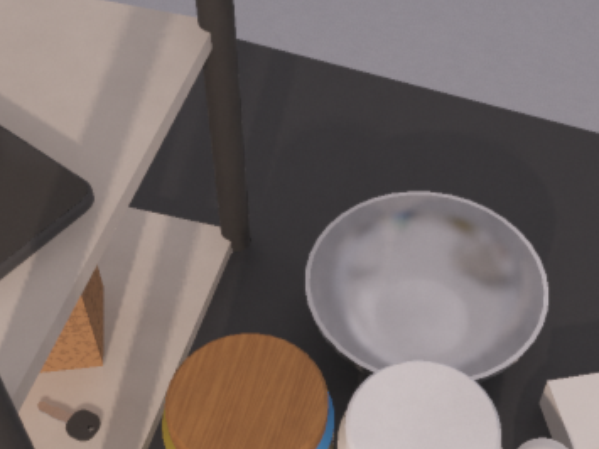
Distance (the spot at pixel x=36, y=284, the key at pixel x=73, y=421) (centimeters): 18
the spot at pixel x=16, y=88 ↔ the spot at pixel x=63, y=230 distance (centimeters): 11
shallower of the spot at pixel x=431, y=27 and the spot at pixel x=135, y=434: spot at pixel x=135, y=434
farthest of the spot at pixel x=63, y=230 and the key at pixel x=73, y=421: key at pixel x=73, y=421
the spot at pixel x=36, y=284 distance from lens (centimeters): 42
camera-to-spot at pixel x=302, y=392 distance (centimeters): 47
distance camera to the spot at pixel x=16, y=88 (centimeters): 51
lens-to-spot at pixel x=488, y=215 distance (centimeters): 65
